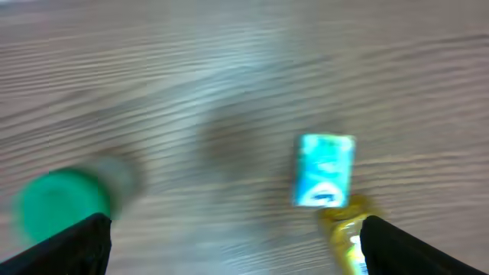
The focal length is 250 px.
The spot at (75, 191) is 83 mm above the tabletop.
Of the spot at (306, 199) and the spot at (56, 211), the spot at (56, 211) is higher.
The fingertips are 172 mm off the tabletop.
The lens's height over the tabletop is 262 mm.
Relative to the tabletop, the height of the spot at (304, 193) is 24 mm.
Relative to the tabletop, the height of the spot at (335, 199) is 26 mm.
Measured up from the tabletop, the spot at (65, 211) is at 83 mm.
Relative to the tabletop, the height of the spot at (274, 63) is 0 mm.
